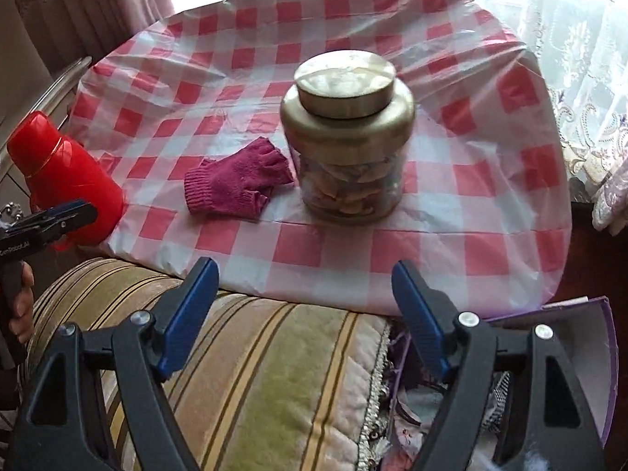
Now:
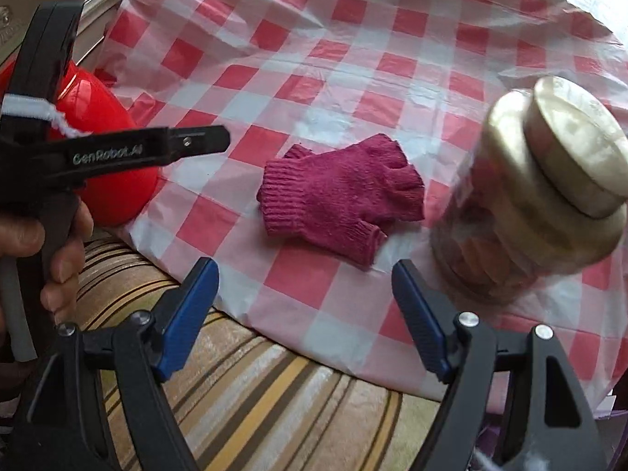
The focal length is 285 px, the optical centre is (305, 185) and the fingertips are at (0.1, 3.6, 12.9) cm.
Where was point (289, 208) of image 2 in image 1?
[201, 193]
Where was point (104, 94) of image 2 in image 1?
[81, 150]
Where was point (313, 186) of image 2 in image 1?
[215, 178]
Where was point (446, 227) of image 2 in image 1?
[301, 181]
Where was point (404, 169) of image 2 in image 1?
[271, 153]
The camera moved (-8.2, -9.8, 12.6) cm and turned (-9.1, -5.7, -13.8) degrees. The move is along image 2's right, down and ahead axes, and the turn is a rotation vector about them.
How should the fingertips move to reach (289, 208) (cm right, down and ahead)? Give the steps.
In image 1: (201, 193)
Lens distortion: small
Without the rotation = (201, 193) rotated by (9.1, 5.7, 13.8) degrees = (237, 127)
Parallax in y = 127 − 208 = -81 px
Pixels from centre = 127 − 185 = -58 px
Depth = (focal length × move down − pixels from centre × move ahead) ÷ parallax = (285 × (-9.8) − (-58) × 12.6) ÷ (-81) = (-2793 − (-730.8)) ÷ (-81) = -2062.2 ÷ (-81) = 25.5 cm
Right of the camera = (x − centre x) × depth ÷ focal length = (289 − 305) × 25.5 ÷ 285 = -1.4 cm
Down from the camera = (y − centre y) × depth ÷ focal length = (208 − 185) × 25.5 ÷ 285 = 2.1 cm
From the fingertips = (right, down, depth) − fingertips = (-1.4, 2.1, 25.5) − (0.1, 3.6, 12.9) = (-1.5, -1.5, 12.6) cm
Between the fingers? no
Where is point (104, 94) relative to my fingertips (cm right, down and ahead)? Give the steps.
In image 1: (81, 150)
Lens distortion: too large to triangulate
Depth by eye ≈ 23.1 cm
Right of the camera ≈ -21.0 cm
Down from the camera ≈ -9.5 cm
From the fingertips = (right, down, depth) − fingertips = (-21.0, -9.5, 23.1) − (0.1, 3.6, 12.9) = (-21.1, -13.1, 10.2) cm
Between the fingers? no
